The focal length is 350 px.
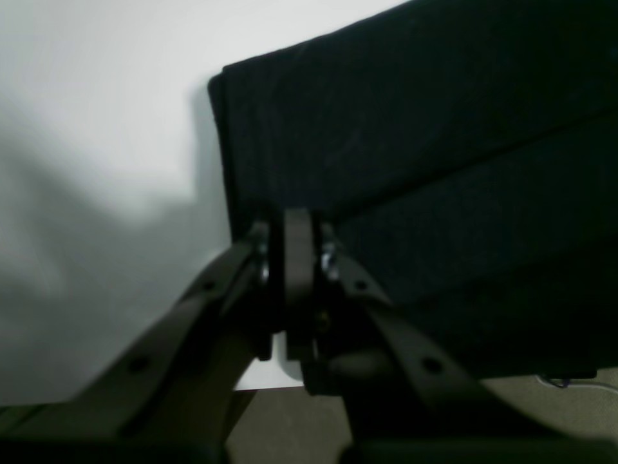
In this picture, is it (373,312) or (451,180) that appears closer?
(373,312)

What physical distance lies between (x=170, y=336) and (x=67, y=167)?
0.187m

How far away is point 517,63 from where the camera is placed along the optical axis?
0.168m

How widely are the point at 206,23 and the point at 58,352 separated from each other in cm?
22.8

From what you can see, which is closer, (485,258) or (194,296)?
(194,296)

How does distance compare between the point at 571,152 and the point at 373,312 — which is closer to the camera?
the point at 373,312

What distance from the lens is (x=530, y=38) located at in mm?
167

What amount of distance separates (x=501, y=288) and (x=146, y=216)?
0.651 ft

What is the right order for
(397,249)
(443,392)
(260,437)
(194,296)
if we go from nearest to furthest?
(443,392)
(194,296)
(397,249)
(260,437)

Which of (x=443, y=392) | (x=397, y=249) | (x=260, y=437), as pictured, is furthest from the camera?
(x=260, y=437)

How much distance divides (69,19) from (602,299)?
0.312 metres

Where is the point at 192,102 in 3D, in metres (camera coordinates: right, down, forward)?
(-0.064, -0.070, 0.187)

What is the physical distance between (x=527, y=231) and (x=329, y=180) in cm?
10.0

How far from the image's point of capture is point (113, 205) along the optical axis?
0.670 ft

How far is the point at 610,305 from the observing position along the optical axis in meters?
0.178

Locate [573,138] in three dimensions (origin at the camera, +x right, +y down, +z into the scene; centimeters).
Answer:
(12.3, -4.4, 17.0)

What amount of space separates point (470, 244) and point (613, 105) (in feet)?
0.289

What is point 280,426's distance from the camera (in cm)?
103.0

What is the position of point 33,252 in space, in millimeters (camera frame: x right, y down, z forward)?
(-179, 13, 215)

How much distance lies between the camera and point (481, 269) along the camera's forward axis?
0.180 m

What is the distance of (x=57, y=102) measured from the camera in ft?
0.633

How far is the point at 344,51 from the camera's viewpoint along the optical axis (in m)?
0.174

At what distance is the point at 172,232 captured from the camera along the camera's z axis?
0.204 meters
